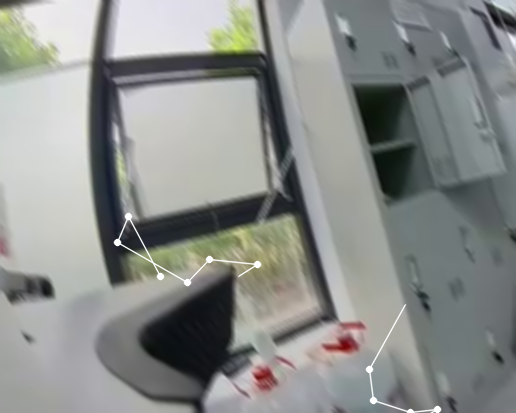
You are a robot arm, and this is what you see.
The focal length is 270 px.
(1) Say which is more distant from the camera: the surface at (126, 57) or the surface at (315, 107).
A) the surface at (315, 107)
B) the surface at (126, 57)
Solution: B)
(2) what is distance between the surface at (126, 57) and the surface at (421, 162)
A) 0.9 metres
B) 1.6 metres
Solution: B)
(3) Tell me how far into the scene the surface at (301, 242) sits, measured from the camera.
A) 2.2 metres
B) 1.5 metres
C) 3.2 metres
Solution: B)
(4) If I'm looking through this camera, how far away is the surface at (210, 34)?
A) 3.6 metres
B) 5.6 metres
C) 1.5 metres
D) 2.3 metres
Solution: C)
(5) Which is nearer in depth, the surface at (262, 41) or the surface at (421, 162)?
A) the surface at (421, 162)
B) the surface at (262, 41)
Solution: A)
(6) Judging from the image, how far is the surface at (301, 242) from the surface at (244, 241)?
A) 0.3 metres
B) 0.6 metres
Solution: A)
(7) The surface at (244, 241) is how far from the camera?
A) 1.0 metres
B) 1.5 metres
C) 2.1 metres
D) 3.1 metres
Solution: B)
